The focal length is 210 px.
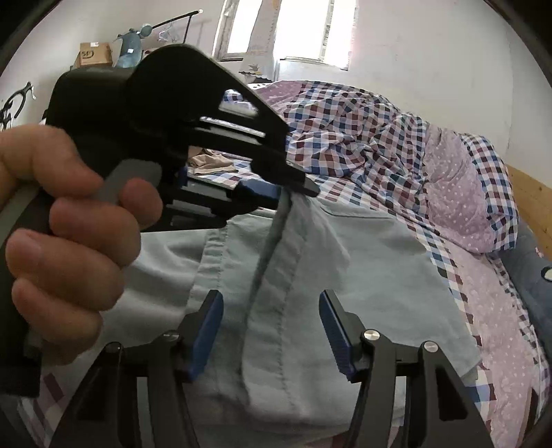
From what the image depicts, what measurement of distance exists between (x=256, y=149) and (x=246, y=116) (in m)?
0.021

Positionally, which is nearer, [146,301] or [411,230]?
[146,301]

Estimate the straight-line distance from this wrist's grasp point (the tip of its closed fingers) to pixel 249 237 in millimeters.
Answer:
102

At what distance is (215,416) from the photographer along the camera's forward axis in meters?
0.080

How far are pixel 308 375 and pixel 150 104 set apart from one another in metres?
0.160

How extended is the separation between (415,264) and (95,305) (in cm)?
28.6

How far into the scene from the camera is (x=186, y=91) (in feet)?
0.217

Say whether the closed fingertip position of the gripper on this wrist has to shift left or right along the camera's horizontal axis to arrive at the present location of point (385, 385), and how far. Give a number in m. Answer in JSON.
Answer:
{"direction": "right", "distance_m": 0.034}

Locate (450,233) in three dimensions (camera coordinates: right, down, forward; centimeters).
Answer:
(49.3, -1.5, 43.4)

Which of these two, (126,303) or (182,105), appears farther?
(126,303)

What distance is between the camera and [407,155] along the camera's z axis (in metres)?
0.620

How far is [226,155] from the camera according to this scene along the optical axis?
562 mm

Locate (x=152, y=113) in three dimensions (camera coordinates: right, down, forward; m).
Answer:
(-0.049, -0.051, 0.065)

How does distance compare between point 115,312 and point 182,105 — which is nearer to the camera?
point 182,105

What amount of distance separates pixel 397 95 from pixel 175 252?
1.295m

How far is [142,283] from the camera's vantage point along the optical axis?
0.147m

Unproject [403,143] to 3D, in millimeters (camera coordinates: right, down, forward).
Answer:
(495, -359, 628)

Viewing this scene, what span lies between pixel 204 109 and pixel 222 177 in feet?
1.233

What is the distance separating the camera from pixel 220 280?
0.547ft

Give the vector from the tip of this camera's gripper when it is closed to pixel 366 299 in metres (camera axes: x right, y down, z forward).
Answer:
(0.087, 0.019, 0.048)

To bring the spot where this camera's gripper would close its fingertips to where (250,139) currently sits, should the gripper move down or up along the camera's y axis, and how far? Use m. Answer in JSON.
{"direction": "up", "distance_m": 0.094}

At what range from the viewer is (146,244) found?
7.33 inches

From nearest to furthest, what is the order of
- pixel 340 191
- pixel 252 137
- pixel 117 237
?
pixel 117 237 → pixel 252 137 → pixel 340 191

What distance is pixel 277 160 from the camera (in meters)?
0.126

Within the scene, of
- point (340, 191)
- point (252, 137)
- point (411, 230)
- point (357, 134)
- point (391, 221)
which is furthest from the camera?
point (357, 134)

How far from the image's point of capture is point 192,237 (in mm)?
219

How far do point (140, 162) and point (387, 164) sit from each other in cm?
68.4
